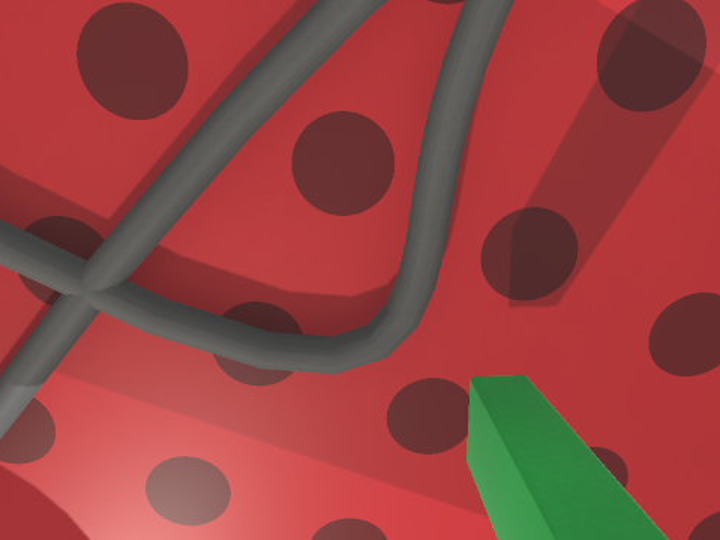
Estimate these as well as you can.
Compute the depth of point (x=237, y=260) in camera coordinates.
9cm.
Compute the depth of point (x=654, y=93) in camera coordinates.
9cm.
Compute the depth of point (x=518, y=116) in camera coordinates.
9cm.
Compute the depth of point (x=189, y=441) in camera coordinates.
11cm.
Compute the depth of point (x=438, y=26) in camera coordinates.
8cm.
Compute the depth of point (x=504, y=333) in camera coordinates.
10cm.
